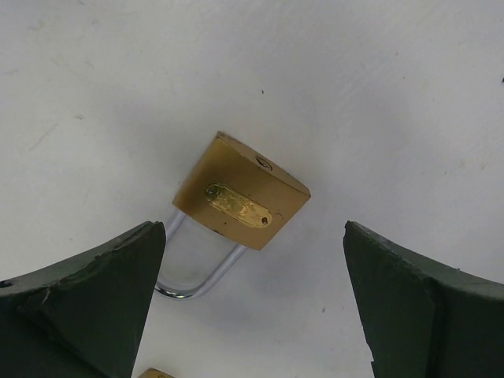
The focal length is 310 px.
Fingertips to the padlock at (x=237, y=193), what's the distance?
roughly 0.8 in
